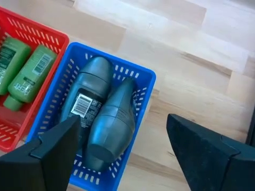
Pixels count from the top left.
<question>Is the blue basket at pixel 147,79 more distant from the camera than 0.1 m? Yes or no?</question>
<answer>yes</answer>
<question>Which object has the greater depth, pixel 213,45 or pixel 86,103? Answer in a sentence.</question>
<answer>Of the two, pixel 213,45 and pixel 86,103, the farther is pixel 213,45.</answer>
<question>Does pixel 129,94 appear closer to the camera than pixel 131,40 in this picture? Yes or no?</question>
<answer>yes</answer>
